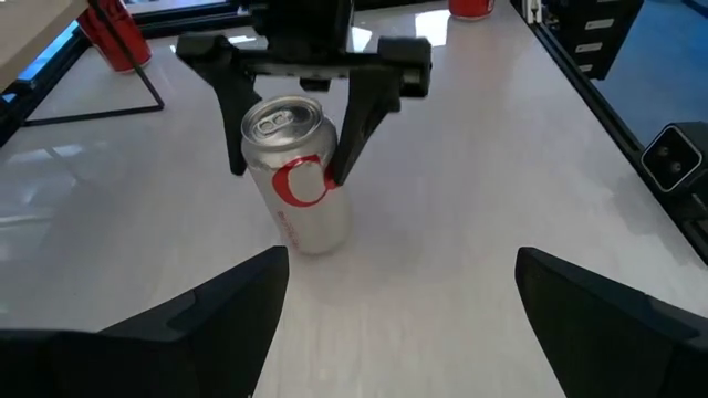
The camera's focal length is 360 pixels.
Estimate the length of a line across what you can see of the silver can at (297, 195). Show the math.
Physical span ≈ 12.2 cm
Endpoints: (282, 96), (306, 252)
Span in pixels = √((306 − 282)² + (252 − 96)²) = 158 px
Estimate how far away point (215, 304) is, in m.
0.070
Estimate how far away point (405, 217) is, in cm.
32.7
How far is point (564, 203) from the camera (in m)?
0.319
